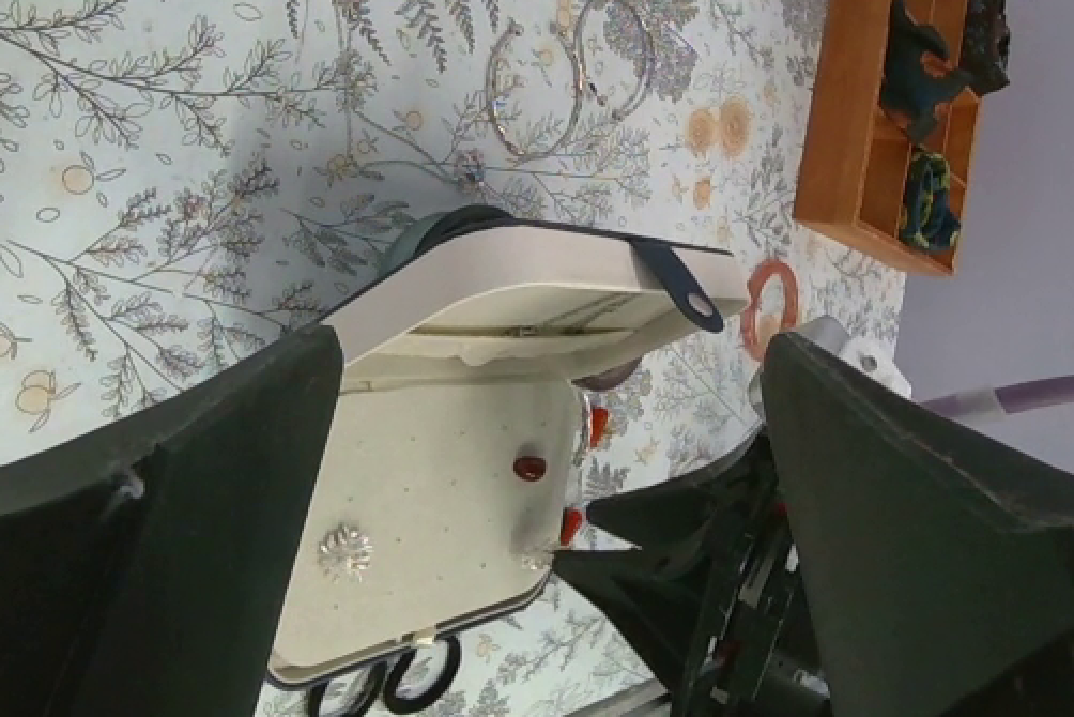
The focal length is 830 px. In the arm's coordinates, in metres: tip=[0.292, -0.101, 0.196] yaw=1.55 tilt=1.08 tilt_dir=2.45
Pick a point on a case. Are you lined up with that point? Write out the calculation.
Case: at (467, 345)
Spot straight below the gripper: (116, 257)
Offset right in the image ≈ 0.109 m
Offset up in the image ≈ -0.042 m
Image right, in the arm's axes = (cos(yaw), sin(yaw)) = (cos(1.55), sin(1.55)) = (0.021, 1.000)
Image up, in the arm's axes = (-sin(yaw), cos(yaw)) = (-1.000, 0.021)
Move = offset right × image right + offset up × image up = 0.109 × (0.021, 1.000) + (-0.042) × (-1.000, 0.021) = (0.044, 0.108) m
Target = tip + move = (0.292, -0.101) + (0.044, 0.108) = (0.336, 0.007) m
Distance to move = √(0.044² + 0.108²) = 0.117 m
Lined up (within 0.02 m)? 0.117 ≥ 0.02, so no
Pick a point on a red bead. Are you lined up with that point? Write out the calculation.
Red bead: at (529, 469)
Spot straight below the gripper: (116, 257)
Offset right in the image ≈ 0.156 m
Offset up in the image ≈ -0.109 m
Image right, in the arm's axes = (cos(yaw), sin(yaw)) = (cos(1.55), sin(1.55)) = (0.021, 1.000)
Image up, in the arm's axes = (-sin(yaw), cos(yaw)) = (-1.000, 0.021)
Move = offset right × image right + offset up × image up = 0.156 × (0.021, 1.000) + (-0.109) × (-1.000, 0.021) = (0.112, 0.154) m
Target = tip + move = (0.292, -0.101) + (0.112, 0.154) = (0.404, 0.053) m
Distance to move = √(0.112² + 0.154²) = 0.190 m
Lined up (within 0.02 m)? 0.190 ≥ 0.02, so no
